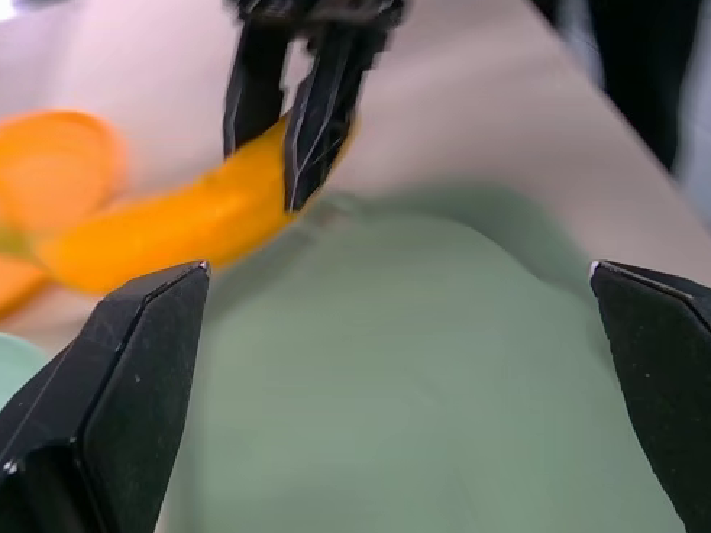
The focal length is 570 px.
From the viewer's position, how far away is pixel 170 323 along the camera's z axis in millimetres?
82

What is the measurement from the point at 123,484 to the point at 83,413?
11 millimetres

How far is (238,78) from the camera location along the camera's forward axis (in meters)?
0.239

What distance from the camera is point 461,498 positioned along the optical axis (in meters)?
0.204

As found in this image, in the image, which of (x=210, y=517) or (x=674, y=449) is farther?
(x=210, y=517)

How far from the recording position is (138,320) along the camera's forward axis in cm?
7.4

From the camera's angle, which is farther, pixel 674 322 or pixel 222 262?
pixel 222 262

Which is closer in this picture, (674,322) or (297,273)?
(674,322)

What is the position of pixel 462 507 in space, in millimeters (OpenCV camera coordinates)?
(37, 84, 202)

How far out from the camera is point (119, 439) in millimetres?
66

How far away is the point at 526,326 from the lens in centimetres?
24.0

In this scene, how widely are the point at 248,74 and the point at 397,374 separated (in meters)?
0.140

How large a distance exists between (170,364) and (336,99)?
152 mm

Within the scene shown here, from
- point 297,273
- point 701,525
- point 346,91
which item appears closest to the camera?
point 701,525

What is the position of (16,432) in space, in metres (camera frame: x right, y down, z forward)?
(-0.036, 0.017, 0.060)

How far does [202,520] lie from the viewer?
22.0 centimetres

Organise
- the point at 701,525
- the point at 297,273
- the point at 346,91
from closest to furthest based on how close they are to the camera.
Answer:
the point at 701,525
the point at 346,91
the point at 297,273

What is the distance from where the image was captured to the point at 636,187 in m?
0.279

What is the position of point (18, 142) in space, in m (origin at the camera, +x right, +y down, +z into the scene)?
(-0.249, -0.092, 0.417)

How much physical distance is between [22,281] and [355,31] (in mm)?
230

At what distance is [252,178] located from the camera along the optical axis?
223mm

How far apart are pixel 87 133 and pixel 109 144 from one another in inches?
1.17

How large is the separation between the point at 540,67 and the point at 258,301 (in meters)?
0.226
